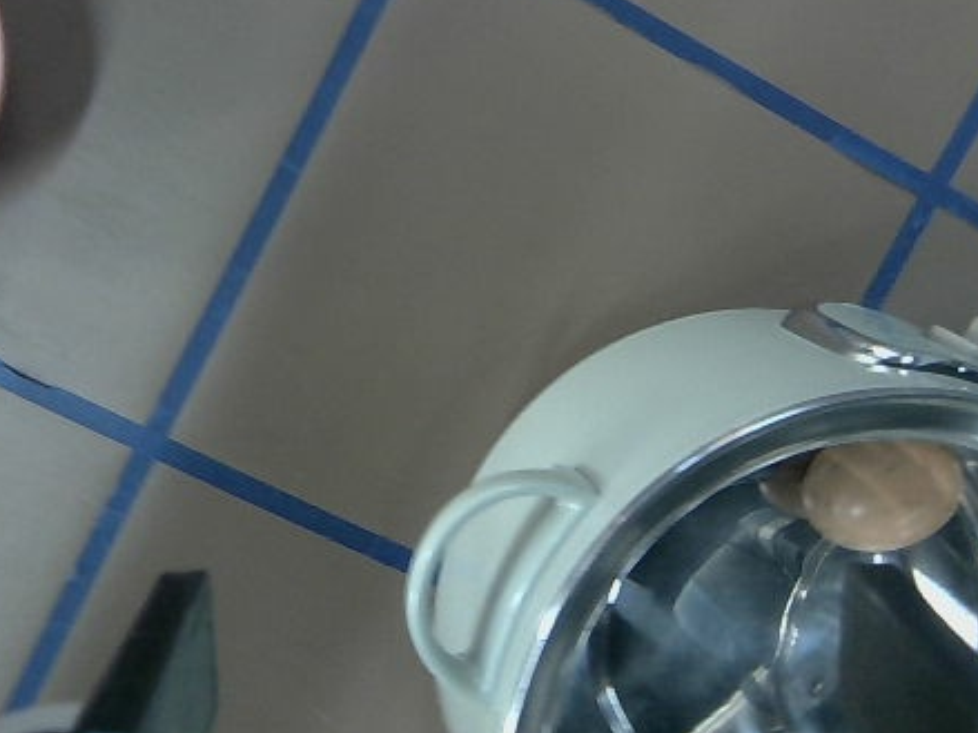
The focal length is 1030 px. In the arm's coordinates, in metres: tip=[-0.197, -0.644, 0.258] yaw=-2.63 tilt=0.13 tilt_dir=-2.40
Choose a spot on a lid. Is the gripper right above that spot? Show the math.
Lid: at (736, 618)
Where the gripper would land: (390, 318)
Offset right in the image ≈ 0.129 m
Offset up in the image ≈ -0.114 m
Image right, in the arm's axes = (cos(yaw), sin(yaw)) = (cos(-2.63), sin(-2.63)) = (-0.872, -0.490)
Image up, in the arm's axes = (-sin(yaw), cos(yaw)) = (0.490, -0.872)
Move = offset right × image right + offset up × image up = 0.129 × (-0.872, -0.490) + (-0.114) × (0.490, -0.872) = (-0.168, 0.036) m
Goal = tip + move = (-0.197, -0.644) + (-0.168, 0.036) = (-0.365, -0.608) m
Distance to move = √((-0.168)² + 0.036²) = 0.172 m
Lined up (within 0.02 m)? 0.172 ≥ 0.02, so no
